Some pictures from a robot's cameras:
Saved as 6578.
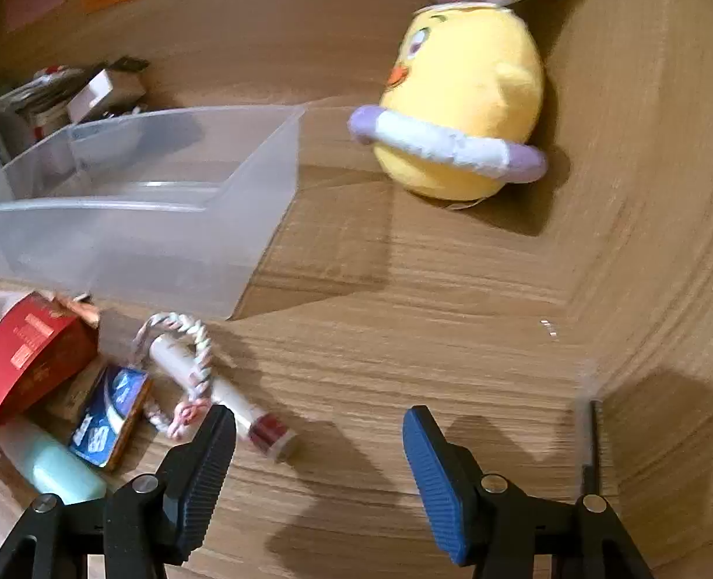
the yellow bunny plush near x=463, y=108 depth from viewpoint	8 in
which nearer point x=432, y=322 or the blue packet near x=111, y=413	the blue packet near x=111, y=413
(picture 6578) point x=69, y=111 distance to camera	11 in
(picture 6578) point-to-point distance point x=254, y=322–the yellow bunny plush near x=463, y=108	7 in
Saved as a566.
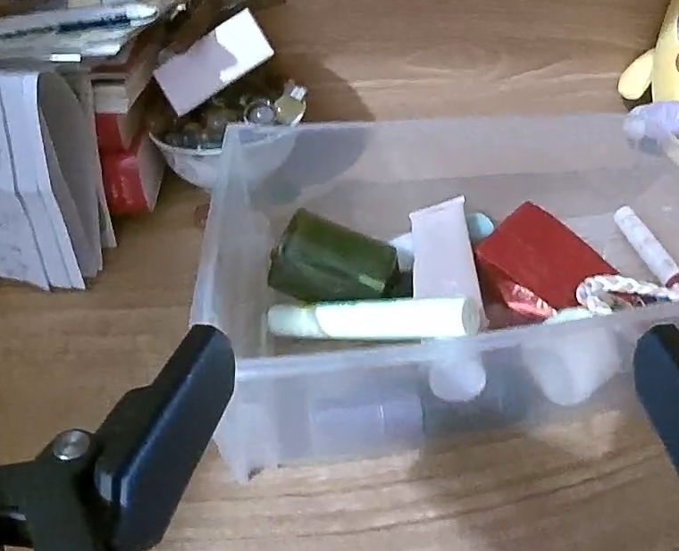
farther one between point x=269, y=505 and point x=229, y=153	point x=229, y=153
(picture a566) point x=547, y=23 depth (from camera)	15 in
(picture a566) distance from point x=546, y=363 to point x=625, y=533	3 in
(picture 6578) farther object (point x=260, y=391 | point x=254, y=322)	point x=254, y=322
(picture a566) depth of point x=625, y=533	7 in
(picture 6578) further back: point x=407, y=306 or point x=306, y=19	point x=306, y=19
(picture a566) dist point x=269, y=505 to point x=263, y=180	7 in
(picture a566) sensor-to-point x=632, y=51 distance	16 in
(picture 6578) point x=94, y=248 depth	6 in
